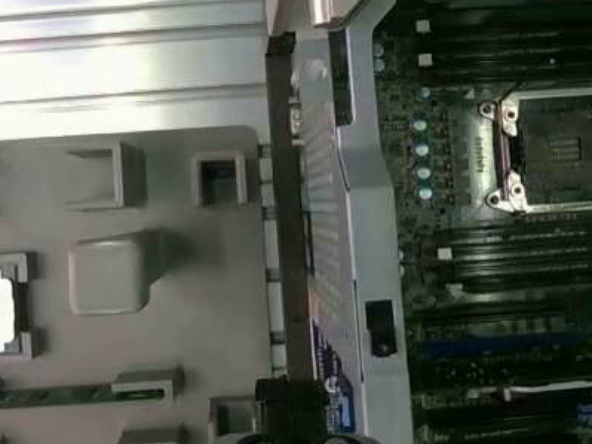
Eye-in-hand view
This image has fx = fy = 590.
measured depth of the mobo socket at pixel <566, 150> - 15 inches
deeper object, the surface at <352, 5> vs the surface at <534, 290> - The surface at <534, 290>
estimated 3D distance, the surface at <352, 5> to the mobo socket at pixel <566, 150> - 9 inches
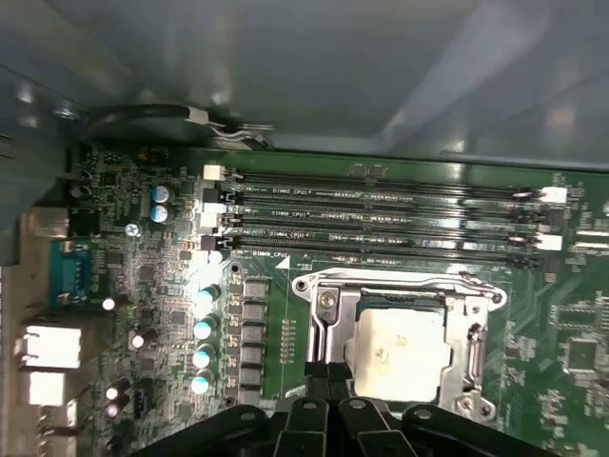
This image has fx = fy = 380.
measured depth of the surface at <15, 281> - 6 inches
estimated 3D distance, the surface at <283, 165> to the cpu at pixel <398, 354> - 4 inches
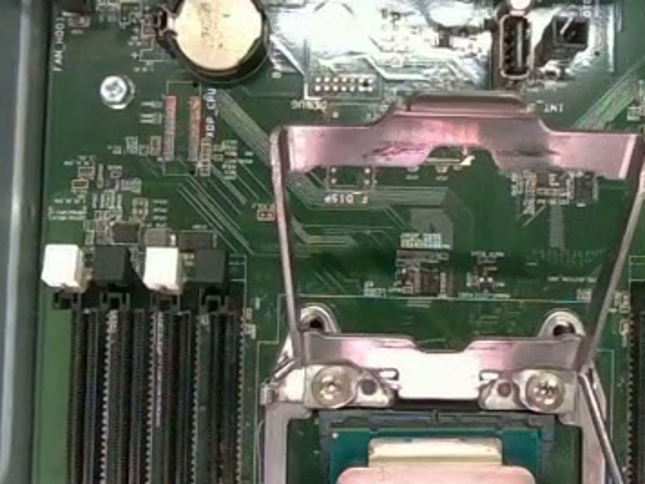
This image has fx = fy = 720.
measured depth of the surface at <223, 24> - 6 inches
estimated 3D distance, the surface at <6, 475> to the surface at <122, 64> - 4 inches
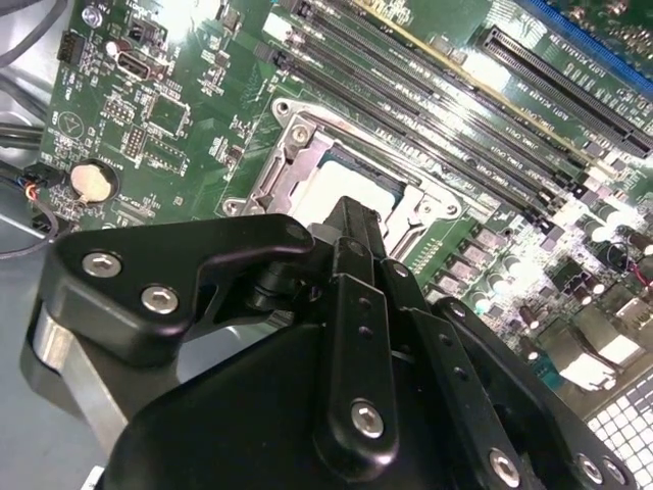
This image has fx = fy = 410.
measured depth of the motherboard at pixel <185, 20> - 7 inches
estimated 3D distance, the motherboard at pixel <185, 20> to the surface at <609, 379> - 10 inches
